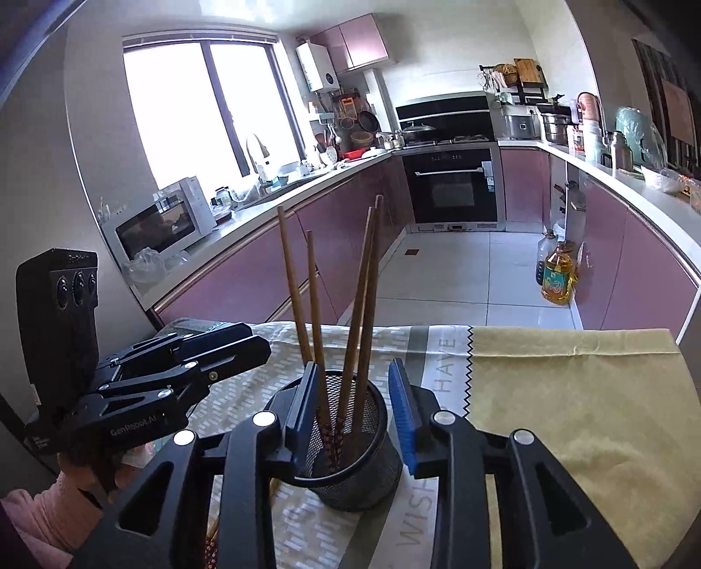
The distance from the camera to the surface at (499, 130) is 184.2 cm.
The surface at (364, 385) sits 17.3 cm from the camera.
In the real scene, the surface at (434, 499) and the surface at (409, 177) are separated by 238.5 cm, point to point.
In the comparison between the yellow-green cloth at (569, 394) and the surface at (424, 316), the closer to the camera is the yellow-green cloth at (569, 394).
